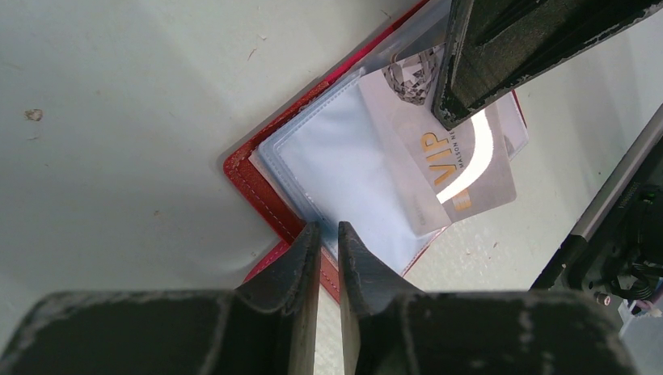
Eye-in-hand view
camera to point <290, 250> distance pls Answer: Approx. 10.9 centimeters
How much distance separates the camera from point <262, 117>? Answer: Approx. 14.1 centimeters
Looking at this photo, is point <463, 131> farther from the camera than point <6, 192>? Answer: Yes
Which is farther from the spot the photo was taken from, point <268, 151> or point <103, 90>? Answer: Point <268, 151>
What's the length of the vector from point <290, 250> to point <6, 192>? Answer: Approx. 8.9 centimeters
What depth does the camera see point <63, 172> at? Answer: Approx. 11.2 centimeters
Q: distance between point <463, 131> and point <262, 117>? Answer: Approx. 9.2 centimeters
